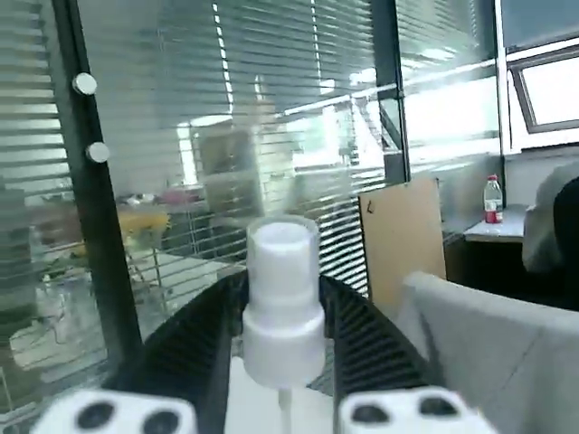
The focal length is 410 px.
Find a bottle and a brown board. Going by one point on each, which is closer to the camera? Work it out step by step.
Bottle: pixel (493, 193), depth ~ 169.0 cm
Brown board: pixel (401, 214), depth ~ 123.3 cm
Depths: 123.3 < 169.0
Answer: brown board
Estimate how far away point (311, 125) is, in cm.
98.4
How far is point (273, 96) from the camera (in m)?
0.896
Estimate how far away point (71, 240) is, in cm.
63.1
